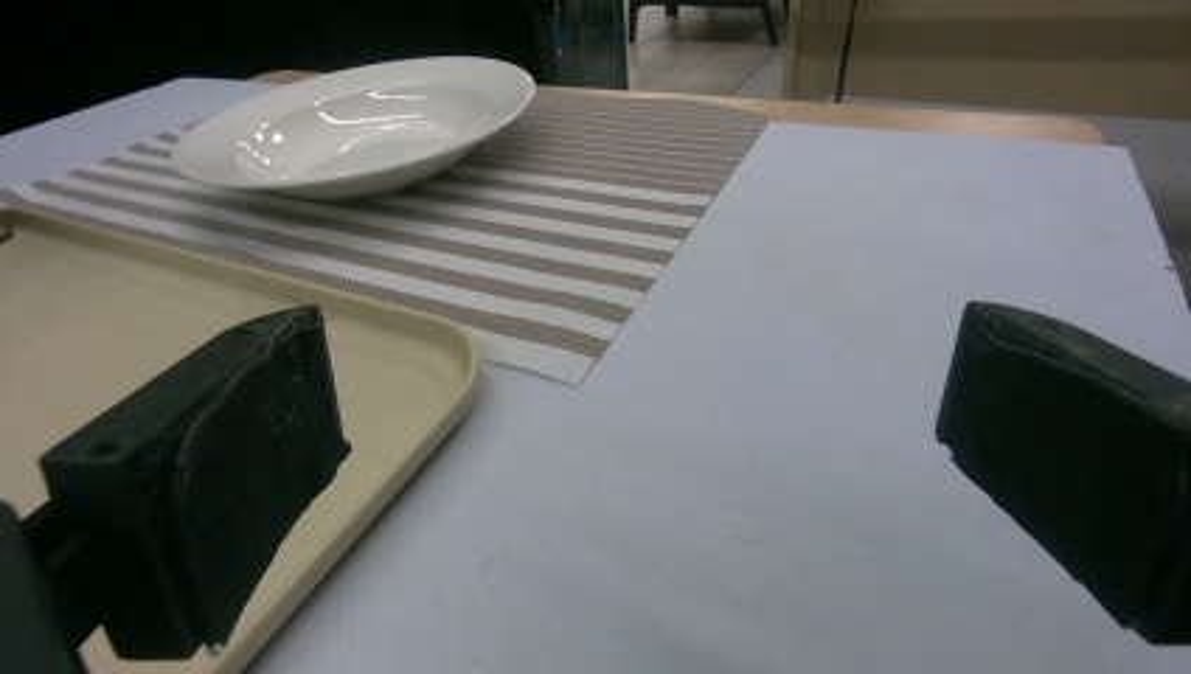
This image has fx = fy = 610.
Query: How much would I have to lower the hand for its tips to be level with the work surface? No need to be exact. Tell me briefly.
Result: The tips are 7 cm up.
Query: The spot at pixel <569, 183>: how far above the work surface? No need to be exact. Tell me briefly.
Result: Its height is 0 cm.
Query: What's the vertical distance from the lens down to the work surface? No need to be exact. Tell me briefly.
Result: It's 15 cm up.
